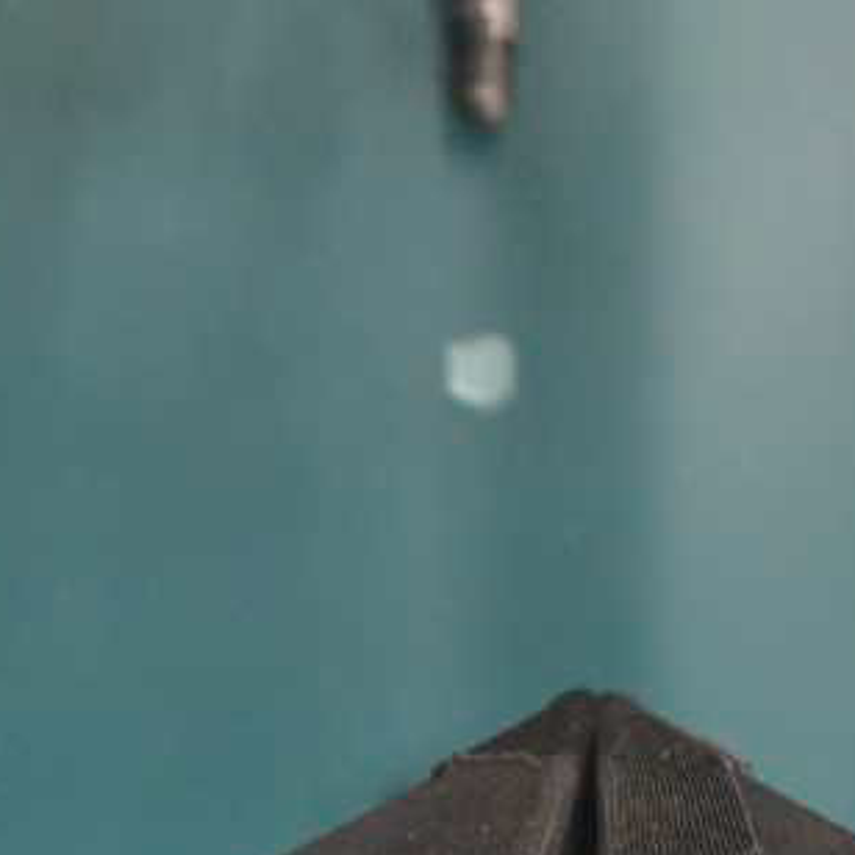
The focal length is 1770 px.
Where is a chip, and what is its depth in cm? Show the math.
Pixel: (484, 370)
Edges: (442, 373), (517, 373)
Span in the image = 517 - 442 = 75 px
Actual span ≈ 1.4 cm
Depth = focal length × actual span / span in the image = 1770 × 1.4 / 75 = 33.0 cm
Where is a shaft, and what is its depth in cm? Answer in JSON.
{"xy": [484, 56], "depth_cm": 34.7}
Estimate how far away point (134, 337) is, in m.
0.32
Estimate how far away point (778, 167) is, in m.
0.34
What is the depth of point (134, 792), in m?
0.30
